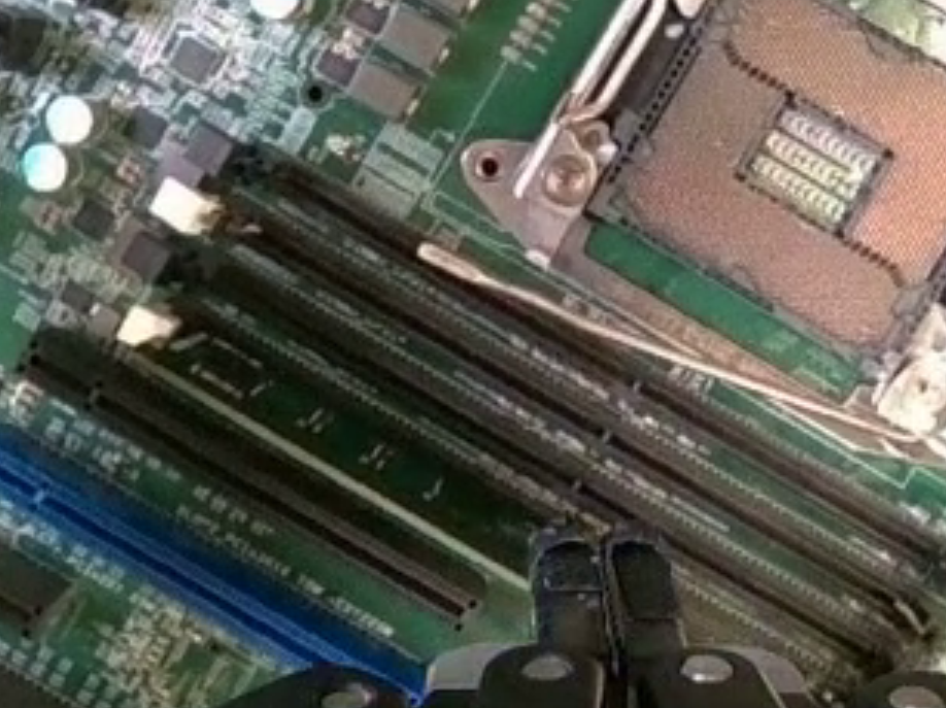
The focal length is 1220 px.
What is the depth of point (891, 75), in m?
0.202
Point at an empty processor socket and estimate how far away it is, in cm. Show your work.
Position in the image: (805, 137)
Opposite edges: (739, 287), (883, 35)
Apparent size = sqrt((883 - 739)^2 + (287 - 35)^2) = 290 px
True size ≈ 4.8 cm
Depth = focal length * true size / apparent size = 1220 * 4.8 / 290 = 20.2 cm
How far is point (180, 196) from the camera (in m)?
0.193
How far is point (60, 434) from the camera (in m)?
0.218
